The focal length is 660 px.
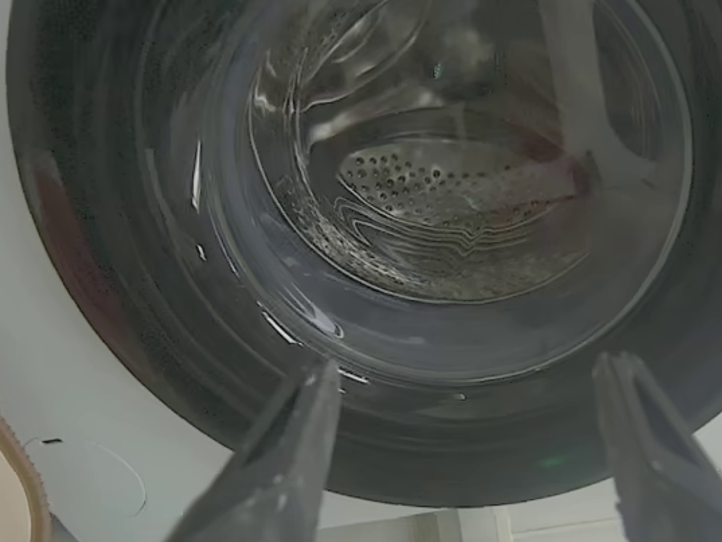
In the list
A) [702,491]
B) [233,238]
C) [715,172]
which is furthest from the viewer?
[233,238]

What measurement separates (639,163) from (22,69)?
368 millimetres

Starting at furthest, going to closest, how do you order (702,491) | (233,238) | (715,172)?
(233,238) > (715,172) > (702,491)

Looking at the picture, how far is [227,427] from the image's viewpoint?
0.486 meters

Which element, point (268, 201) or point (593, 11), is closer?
point (593, 11)

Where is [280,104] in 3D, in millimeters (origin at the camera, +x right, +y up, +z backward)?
(-52, 112, -474)

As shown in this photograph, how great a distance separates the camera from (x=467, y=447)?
48.1 centimetres

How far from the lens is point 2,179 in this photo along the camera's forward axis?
0.487 m

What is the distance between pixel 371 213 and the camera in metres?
0.513

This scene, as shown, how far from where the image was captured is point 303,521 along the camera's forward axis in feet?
0.291

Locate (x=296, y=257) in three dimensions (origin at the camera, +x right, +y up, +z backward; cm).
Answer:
(-4.7, 0.9, -51.8)

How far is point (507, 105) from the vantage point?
17.64 inches

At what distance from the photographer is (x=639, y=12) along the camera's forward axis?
0.366 m

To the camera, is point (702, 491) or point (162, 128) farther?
point (162, 128)

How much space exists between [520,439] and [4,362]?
1.355 ft

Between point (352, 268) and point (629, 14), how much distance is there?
26.9cm

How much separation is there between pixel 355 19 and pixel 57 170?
203 mm

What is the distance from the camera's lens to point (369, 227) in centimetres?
52.0

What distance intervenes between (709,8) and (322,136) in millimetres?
265

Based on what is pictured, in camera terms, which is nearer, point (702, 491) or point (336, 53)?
point (702, 491)

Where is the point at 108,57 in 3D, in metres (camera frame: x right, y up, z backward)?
(-0.137, 0.117, -0.405)

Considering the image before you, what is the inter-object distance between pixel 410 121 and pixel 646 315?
213 mm

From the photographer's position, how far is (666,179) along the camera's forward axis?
405 millimetres
